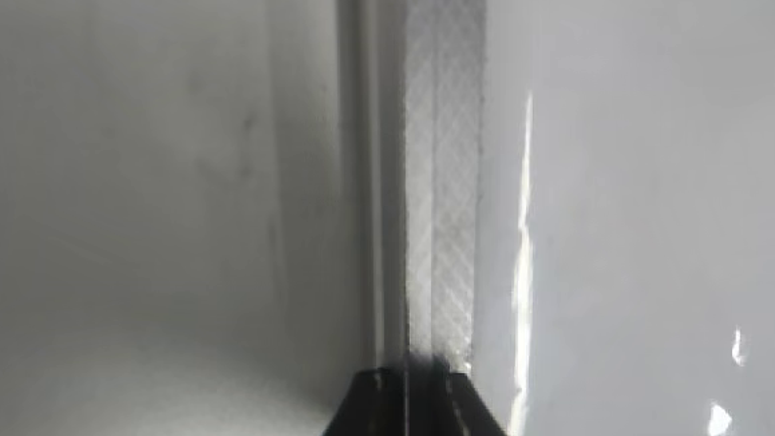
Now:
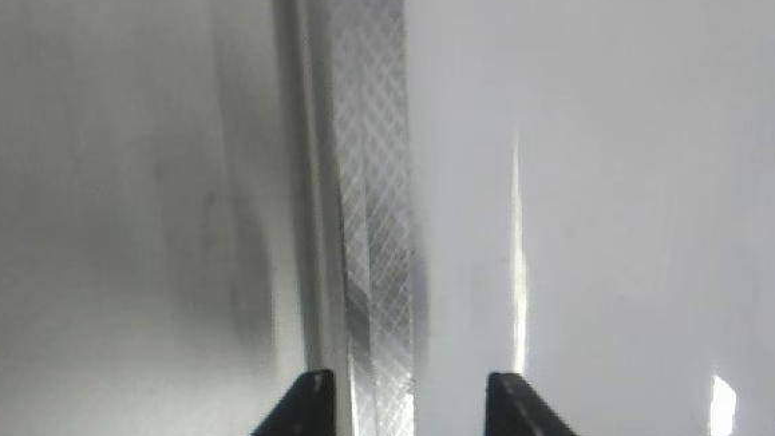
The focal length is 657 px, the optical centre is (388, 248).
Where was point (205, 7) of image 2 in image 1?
out of view
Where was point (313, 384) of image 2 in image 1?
on the gripper
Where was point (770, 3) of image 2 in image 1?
out of view
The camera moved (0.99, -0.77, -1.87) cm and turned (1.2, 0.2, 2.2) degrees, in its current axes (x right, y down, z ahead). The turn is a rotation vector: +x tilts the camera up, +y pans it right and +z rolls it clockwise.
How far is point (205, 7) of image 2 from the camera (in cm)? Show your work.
Same point in image 1: out of view, so can't triangulate
Estimated depth ≈ 10.6 cm
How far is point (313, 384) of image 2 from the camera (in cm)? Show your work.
Same point in image 1: it moves with the camera, so can't triangulate
Estimated depth ≈ 11.5 cm
